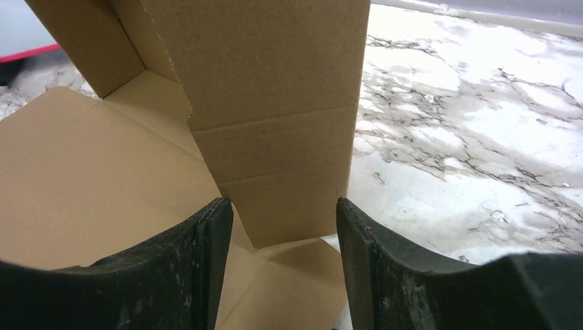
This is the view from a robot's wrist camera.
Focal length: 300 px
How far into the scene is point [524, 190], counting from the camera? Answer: About 21.6 centimetres.
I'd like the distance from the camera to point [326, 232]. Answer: The depth is 19.8 centimetres.
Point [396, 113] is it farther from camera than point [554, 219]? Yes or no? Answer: yes
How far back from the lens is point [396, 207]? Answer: 21.7 centimetres from the camera.
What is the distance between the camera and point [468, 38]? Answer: 32.2 centimetres or so.
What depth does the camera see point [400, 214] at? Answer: I'd estimate 21.4 centimetres.
